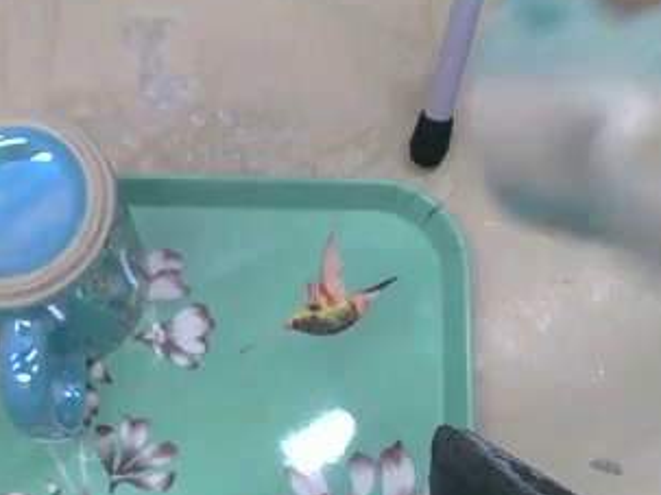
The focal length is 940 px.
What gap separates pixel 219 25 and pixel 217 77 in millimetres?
31

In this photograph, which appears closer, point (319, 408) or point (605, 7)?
point (605, 7)

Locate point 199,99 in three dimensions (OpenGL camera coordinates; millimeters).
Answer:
(-71, 79, -498)

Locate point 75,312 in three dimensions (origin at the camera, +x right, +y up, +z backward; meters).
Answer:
(-0.105, -0.027, -0.375)

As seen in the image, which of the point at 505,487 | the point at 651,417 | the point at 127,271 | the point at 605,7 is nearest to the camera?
the point at 505,487

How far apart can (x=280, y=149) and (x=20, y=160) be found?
16.6cm

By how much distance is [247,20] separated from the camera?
20.23 inches

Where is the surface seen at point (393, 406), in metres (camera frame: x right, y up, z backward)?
(0.029, -0.076, -0.452)

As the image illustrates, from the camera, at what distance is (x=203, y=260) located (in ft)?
1.53

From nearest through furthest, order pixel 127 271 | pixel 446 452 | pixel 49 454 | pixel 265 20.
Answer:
pixel 446 452 → pixel 127 271 → pixel 49 454 → pixel 265 20

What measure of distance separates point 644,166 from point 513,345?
0.947 ft

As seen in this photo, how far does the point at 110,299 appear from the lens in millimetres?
391

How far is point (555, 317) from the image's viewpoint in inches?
18.65

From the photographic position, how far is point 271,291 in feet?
1.53

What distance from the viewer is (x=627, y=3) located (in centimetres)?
20.4

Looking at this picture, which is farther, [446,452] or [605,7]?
[605,7]

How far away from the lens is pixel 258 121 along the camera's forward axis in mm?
497

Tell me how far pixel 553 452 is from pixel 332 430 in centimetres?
10.4

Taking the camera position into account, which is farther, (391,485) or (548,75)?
(391,485)

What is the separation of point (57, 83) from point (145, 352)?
0.517 ft

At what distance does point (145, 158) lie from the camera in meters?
0.49

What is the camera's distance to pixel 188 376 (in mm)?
449

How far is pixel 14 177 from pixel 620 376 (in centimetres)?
29.7
